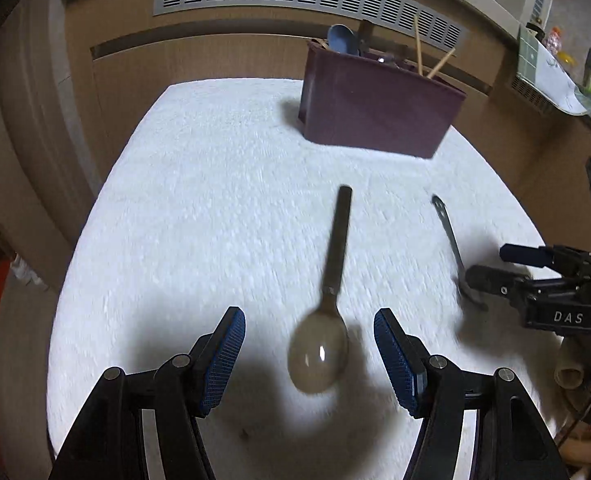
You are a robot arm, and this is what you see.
How far away does the metal spoon at (335, 253) sit from the point where this was shot, in inches? A rough figure will do. Number only.

7

Report the depth value at the white textured cloth at (208, 196). Measure in inches. A rough figure will do. Number only.

8

the depth at the spot at (354, 424), in inches? A rough figure will do. Number only.

4

Guess how far the spot at (523, 214) is from the lens. Measure in inches. A rough figure will do. Number only.

11

Which one's further back, the spot at (311, 339) or the spot at (366, 109)?

spot at (366, 109)

What distance separates the spot at (223, 300) from the camera, in inches? A rough figure will do. Number only.

6

With the spot at (163, 316) as zero, what's the depth of the spot at (434, 84), in inches? A rough figure will do. Number only.

3

